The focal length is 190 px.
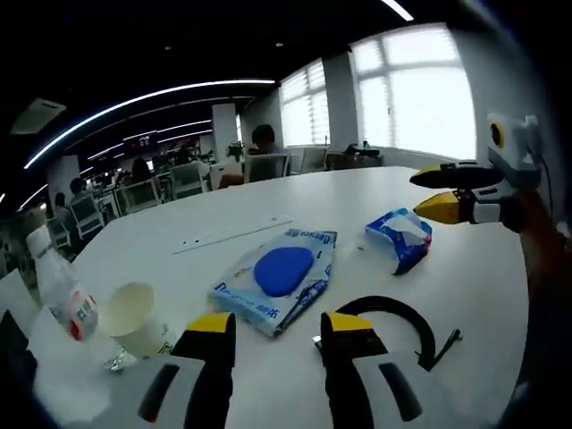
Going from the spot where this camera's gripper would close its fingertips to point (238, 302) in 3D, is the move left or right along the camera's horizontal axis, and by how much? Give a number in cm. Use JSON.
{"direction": "left", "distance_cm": 5.4}

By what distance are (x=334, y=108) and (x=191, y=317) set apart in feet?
11.111

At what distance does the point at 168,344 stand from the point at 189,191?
2.838 m

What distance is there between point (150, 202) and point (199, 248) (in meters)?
2.411

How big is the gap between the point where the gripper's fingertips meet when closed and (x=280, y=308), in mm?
92

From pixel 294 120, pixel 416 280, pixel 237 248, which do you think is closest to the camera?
pixel 416 280

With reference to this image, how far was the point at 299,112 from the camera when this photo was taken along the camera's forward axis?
3596mm

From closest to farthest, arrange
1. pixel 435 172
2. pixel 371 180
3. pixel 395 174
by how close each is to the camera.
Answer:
pixel 435 172 → pixel 371 180 → pixel 395 174

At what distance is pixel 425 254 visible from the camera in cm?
28.4

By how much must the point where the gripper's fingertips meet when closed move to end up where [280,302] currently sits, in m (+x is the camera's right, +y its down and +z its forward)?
(-0.003, 0.044, 0.090)

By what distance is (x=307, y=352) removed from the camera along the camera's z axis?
16.0 centimetres

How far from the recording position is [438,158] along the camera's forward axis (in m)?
1.491

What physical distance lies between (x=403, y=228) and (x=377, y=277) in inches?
3.47

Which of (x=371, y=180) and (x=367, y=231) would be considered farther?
(x=371, y=180)

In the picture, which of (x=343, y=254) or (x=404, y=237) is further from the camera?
(x=343, y=254)

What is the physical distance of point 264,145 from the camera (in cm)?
184.7

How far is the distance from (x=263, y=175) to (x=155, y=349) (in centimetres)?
185.8

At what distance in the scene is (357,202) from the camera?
59.0 centimetres

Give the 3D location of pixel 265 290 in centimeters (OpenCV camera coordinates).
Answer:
(-2.5, 8.7, 23.7)

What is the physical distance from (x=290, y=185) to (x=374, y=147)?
2.122 m

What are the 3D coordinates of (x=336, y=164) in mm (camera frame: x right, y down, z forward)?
(752, -888, 2595)

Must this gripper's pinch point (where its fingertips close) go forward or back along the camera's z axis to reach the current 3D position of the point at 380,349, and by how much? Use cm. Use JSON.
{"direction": "back", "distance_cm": 6.3}

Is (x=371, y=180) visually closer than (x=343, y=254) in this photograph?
No

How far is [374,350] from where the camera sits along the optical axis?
0.061 meters

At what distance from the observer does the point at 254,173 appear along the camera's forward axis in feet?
6.004

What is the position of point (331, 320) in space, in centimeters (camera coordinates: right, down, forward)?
(2.5, 5.3, 9.3)

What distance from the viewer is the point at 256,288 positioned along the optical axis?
0.790 ft
